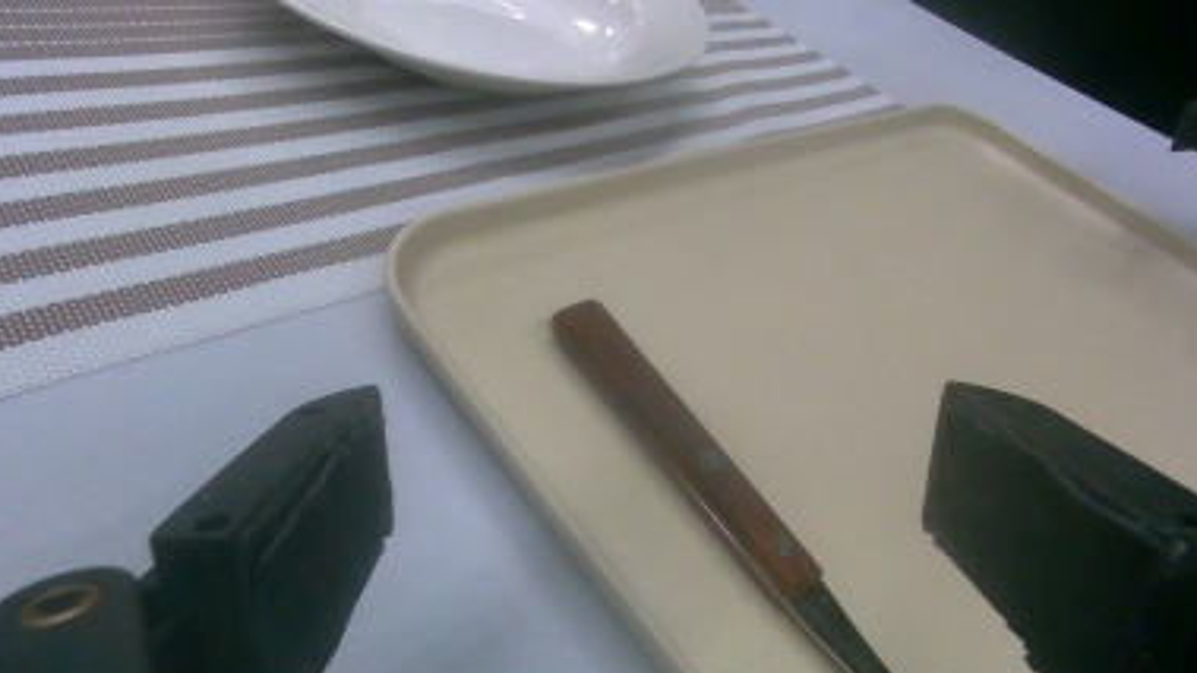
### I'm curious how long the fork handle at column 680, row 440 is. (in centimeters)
10.2 centimeters

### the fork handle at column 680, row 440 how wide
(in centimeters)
1.6 centimeters

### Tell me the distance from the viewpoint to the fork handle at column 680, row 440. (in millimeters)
184 millimeters

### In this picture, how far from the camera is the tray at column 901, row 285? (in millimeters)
274 millimeters

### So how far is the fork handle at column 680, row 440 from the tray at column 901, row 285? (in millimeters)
145 millimeters

